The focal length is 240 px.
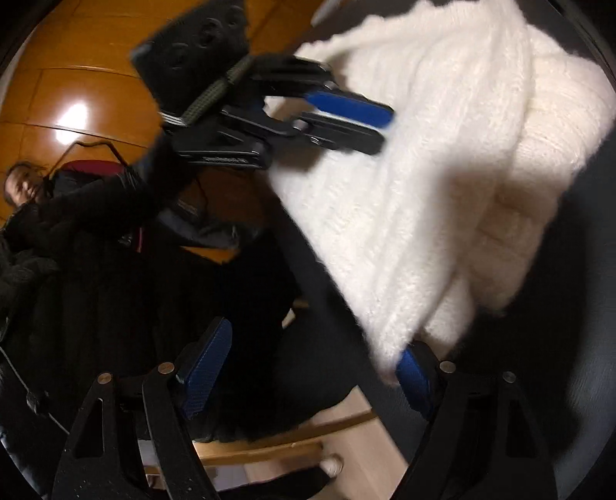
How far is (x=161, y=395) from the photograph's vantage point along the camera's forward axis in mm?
62

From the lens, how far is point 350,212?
5.95 inches

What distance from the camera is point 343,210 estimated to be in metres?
0.16

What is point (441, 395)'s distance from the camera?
62 millimetres

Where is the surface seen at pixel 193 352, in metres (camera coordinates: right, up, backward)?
(-0.047, -0.040, -0.087)

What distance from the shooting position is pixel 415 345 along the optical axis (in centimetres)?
9.0

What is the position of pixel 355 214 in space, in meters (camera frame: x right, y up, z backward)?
(0.033, 0.028, -0.148)

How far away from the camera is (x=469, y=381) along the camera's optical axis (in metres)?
0.06

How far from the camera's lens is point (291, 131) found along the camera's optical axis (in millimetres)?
113

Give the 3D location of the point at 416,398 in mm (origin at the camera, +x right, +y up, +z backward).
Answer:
(42, -53, -71)

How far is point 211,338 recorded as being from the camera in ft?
0.32

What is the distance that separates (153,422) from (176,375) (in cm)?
2.6

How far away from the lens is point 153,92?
0.09 meters
